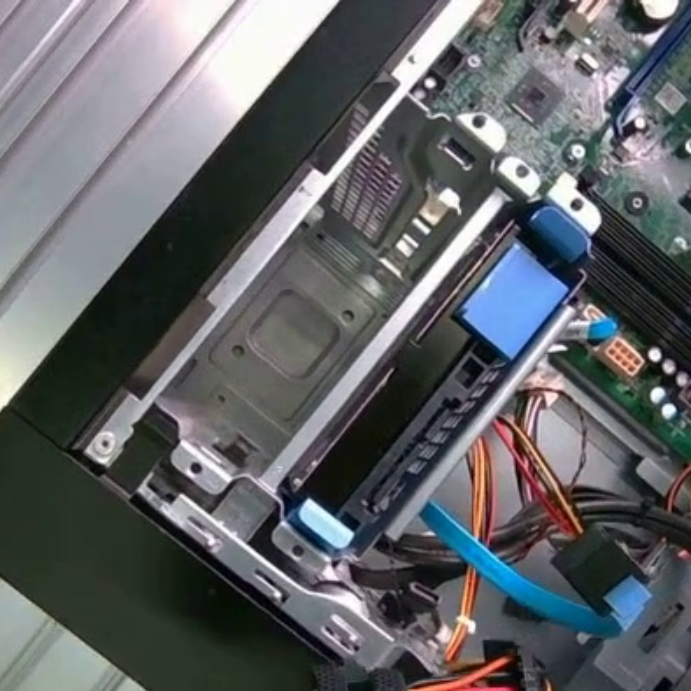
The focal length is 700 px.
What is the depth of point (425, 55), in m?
0.182
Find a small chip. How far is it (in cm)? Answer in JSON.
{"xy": [537, 95], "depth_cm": 33.4}
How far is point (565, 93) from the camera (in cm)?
33.6
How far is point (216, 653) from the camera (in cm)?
17.6
